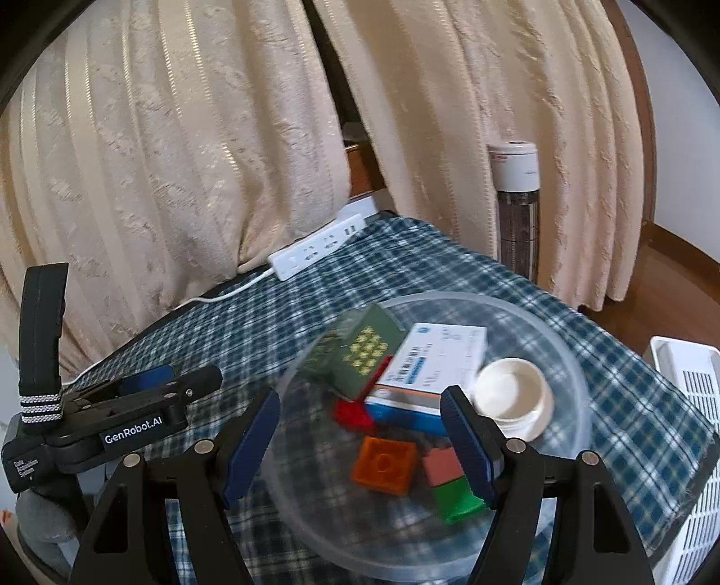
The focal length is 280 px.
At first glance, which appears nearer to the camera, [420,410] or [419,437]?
[420,410]

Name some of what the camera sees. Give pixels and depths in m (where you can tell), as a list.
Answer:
- clear round plastic bowl (572, 360)
- red-and-green brick (452, 486): 0.117 m
- dark green box (362, 356): 0.181 m
- white slatted basket (701, 381)
- white jar (511, 398): 0.164 m
- tower heater (515, 212): 0.490 m

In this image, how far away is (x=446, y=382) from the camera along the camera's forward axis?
0.169 m

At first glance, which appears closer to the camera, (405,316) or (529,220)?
(405,316)

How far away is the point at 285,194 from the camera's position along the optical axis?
0.390 m

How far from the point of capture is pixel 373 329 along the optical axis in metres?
0.189

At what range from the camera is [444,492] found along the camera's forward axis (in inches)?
4.59

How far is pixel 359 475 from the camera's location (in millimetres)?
147

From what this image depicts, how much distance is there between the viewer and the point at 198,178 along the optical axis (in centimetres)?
36.1

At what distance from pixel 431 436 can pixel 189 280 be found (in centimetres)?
54.0

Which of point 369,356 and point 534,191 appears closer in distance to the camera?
point 369,356

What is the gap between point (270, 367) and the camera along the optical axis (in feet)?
0.928

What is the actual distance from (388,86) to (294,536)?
2.147 ft

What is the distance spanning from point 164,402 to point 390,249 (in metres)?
0.363

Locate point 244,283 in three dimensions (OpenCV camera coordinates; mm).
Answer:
(-227, -64, 499)

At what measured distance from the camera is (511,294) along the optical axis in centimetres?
25.6

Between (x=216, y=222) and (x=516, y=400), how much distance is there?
1.596 ft

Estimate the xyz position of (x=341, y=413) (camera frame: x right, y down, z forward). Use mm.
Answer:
(-15, 70, 191)
